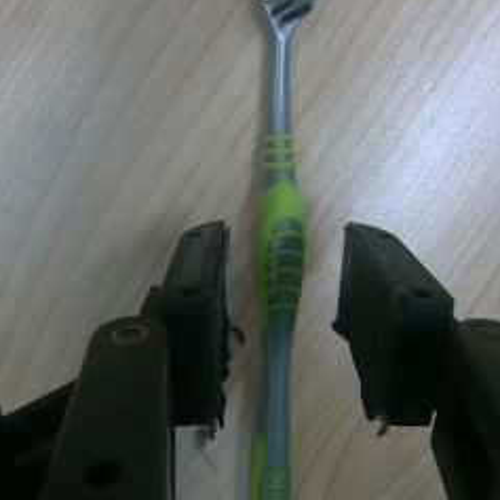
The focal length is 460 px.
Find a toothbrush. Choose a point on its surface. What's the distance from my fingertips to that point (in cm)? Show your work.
Where the fingertips would meet: pixel (281, 277), depth: about 11.4 cm
Toothbrush: pixel (290, 254), depth: about 11.6 cm
Forward = object depth - fingertip depth = 11.6 - 11.4 = 0.2 cm
Right of the fingertips: about 0.2 cm
Down from the fingertips: about -0.6 cm
Straight-line distance = sqrt(forward^2 + right^2 + down^2) = sqrt(0.2^2 + 0.2^2 + (-0.6)^2) = 0.7 cm
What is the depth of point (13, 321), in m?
0.13
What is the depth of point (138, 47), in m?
0.12
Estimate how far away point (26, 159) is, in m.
0.12
